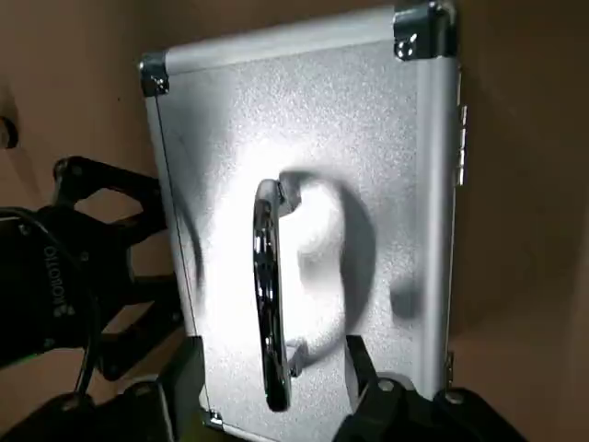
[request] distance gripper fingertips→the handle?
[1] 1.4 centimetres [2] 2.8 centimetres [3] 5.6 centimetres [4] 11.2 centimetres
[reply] 2
